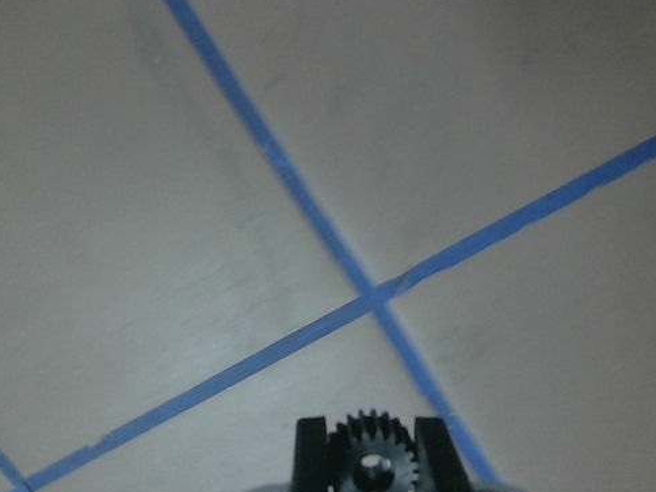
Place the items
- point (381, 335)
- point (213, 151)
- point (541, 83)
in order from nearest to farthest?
point (541, 83)
point (213, 151)
point (381, 335)

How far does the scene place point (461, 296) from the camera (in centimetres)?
32.5

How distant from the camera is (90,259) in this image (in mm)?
334

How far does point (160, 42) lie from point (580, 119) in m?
0.20

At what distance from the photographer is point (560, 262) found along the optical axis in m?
0.32

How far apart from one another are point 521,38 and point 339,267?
0.14 m

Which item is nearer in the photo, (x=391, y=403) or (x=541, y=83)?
(x=541, y=83)

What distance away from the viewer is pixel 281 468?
36.3 cm

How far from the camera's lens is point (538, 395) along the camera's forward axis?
338mm

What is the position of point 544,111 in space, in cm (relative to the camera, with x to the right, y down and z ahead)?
(10.2, -6.3, 29.6)

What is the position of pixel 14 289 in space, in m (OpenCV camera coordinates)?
(-0.171, 0.024, 0.343)

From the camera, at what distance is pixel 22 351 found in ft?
1.16

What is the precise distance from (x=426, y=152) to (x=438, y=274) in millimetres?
63

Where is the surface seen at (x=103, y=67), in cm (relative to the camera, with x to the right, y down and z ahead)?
(-10.9, -8.7, 30.4)

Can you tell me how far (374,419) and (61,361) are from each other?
10.06 inches

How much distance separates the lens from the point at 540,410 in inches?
13.41

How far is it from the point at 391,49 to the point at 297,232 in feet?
0.33

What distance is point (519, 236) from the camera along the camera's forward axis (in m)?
0.31

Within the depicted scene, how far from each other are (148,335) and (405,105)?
0.18 metres

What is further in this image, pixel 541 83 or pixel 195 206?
pixel 195 206

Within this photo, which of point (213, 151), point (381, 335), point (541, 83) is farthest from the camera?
point (381, 335)

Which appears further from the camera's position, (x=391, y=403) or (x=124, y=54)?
(x=391, y=403)

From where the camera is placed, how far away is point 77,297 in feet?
1.12
